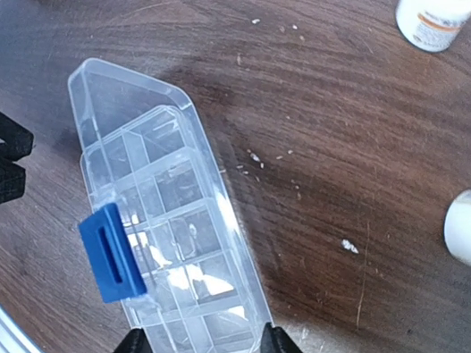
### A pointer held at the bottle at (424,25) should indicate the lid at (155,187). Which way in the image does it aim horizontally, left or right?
left

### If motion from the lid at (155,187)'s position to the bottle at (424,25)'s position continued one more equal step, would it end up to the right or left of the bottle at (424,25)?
right

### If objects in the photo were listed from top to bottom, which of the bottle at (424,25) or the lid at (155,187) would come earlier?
the bottle

